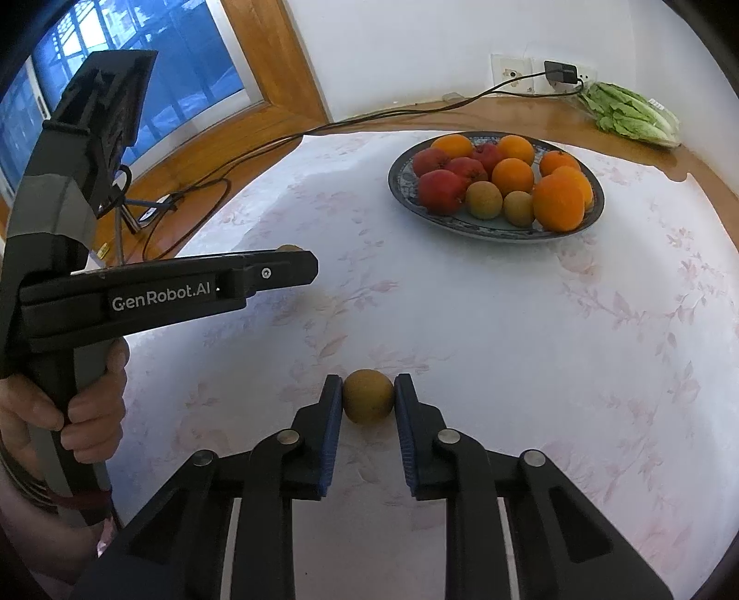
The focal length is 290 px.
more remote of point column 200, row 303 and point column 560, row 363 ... Point column 560, row 363.
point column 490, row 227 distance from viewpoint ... 17.0 cm.
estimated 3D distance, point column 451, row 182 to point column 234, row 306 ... 14.7 cm.
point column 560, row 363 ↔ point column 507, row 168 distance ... 13.5 cm.
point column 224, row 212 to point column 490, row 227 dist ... 29.8 cm.
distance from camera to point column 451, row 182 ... 16.4 cm.
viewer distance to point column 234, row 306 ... 9.1 cm.
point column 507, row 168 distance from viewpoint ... 16.5 cm.
